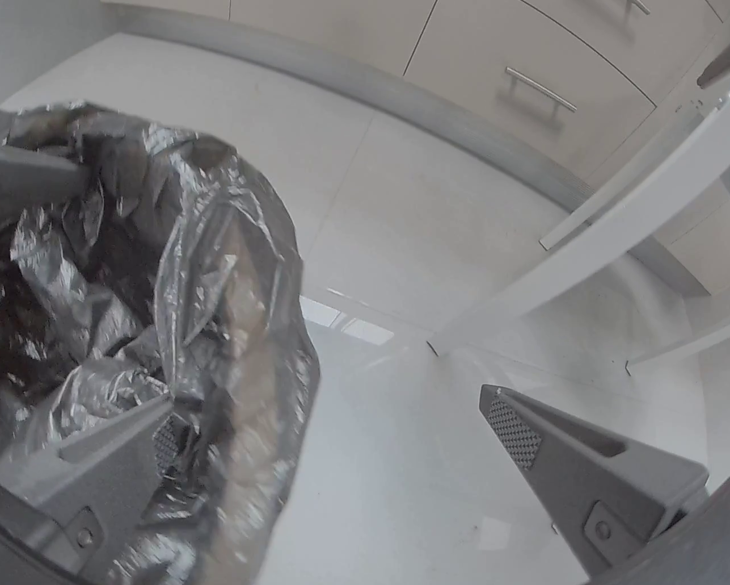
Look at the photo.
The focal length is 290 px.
depth reading for the spot at pixel (516, 229) (millimetres) = 552
the spot at pixel (565, 162) distance to camera (millimetres) = 513
farther from viewpoint the spot at pixel (360, 342) vs the spot at pixel (467, 264) = spot at pixel (467, 264)
estimated depth of the spot at pixel (481, 42) (millimetres) = 367
the spot at pixel (520, 54) distance to camera (millimetres) = 364
distance from the spot at pixel (565, 162) to the spot at pixel (162, 87) (millimetres) = 842
